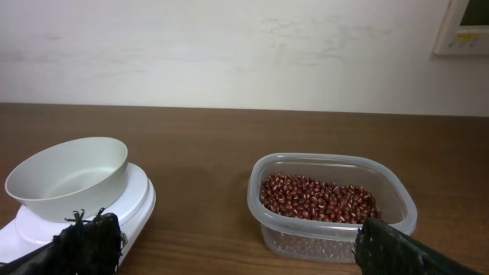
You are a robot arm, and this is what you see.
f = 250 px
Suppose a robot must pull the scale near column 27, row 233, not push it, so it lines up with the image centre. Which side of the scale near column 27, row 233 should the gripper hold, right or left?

right

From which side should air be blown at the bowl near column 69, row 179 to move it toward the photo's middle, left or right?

left

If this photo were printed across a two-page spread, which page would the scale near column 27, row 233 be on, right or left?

left

